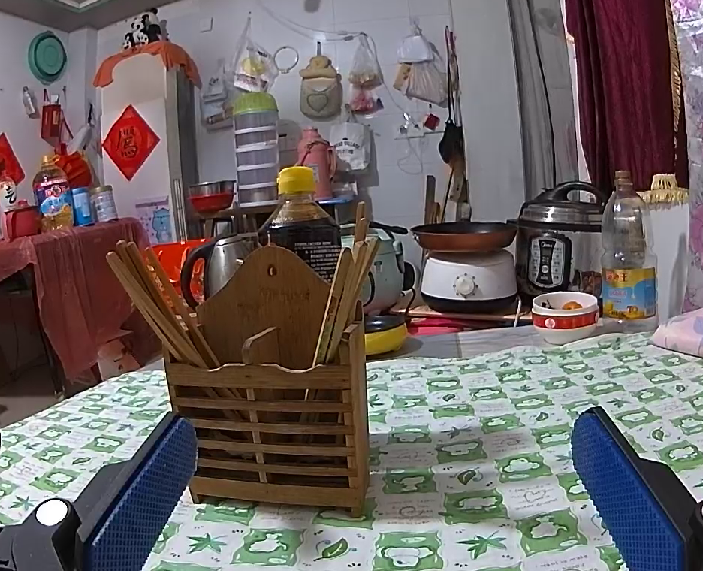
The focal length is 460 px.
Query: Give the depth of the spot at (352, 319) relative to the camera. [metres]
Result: 0.3
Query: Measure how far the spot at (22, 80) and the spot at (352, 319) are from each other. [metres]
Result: 3.2
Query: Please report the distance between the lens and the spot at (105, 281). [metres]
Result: 1.9
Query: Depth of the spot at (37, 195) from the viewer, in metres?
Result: 1.6
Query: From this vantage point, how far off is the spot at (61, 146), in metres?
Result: 2.6
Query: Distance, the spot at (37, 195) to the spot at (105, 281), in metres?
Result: 0.5
